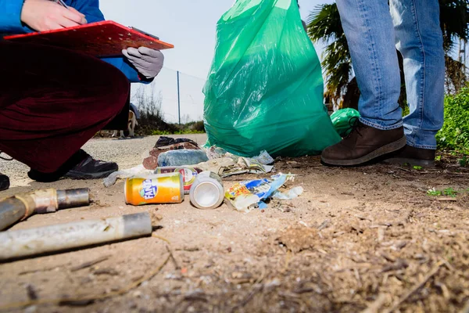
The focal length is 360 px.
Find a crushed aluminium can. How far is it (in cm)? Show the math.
Location: (154, 189)
Endpoints: (124, 192), (183, 187)
Span in pixels = √((183 - 124)² + (192 - 187)²) = 59 px
Physical span ≈ 11.0 cm
Distance = focal length × physical span / span in pixels = 360 × 11.0 / 59 = 67.1 cm
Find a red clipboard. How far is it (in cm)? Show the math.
Location: (94, 39)
Endpoints: (4, 37), (173, 45)
Span in pixels = √((173 - 4)² + (45 - 37)²) = 169 px
Physical span ≈ 34.0 cm
Distance = focal length × physical span / span in pixels = 360 × 34.0 / 169 = 72.4 cm
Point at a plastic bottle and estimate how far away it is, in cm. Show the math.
Location: (181, 158)
Endpoints: (158, 160), (206, 156)
Span in pixels = √((206 - 158)² + (160 - 156)²) = 48 px
Physical span ≈ 13.6 cm
Distance = focal length × physical span / span in pixels = 360 × 13.6 / 48 = 102.0 cm
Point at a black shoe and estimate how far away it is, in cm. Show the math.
Location: (77, 169)
Endpoints: (28, 175), (116, 164)
Span in pixels = √((116 - 28)² + (175 - 164)²) = 89 px
Physical span ≈ 22.9 cm
Distance = focal length × physical span / span in pixels = 360 × 22.9 / 89 = 92.6 cm
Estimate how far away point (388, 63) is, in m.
0.872
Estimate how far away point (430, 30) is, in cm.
95.0
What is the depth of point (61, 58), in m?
0.770
